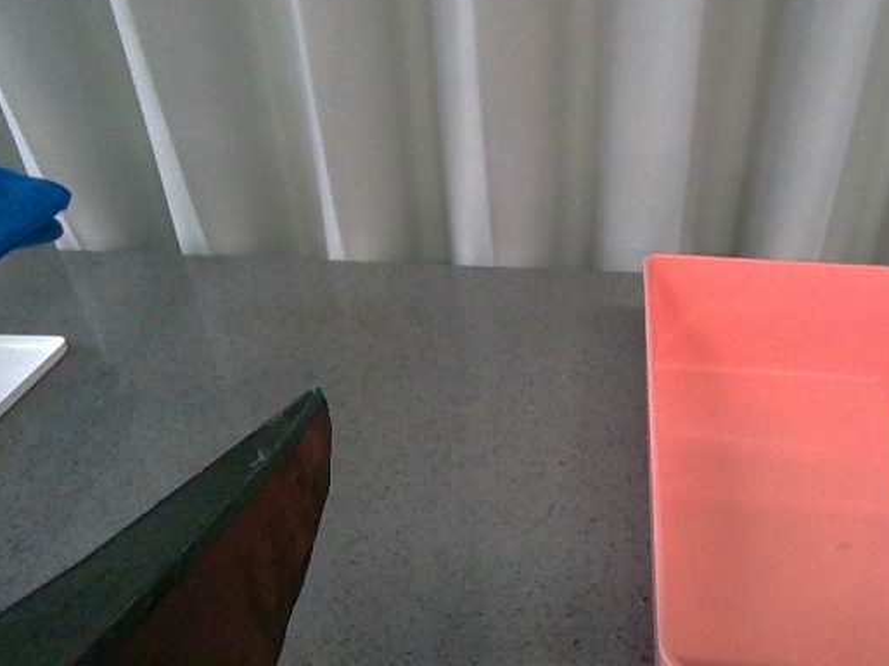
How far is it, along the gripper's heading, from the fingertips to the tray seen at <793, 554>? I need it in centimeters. 19.2
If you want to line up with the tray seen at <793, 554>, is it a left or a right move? right
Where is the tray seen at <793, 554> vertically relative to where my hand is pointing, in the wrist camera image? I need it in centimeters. 29.0 down
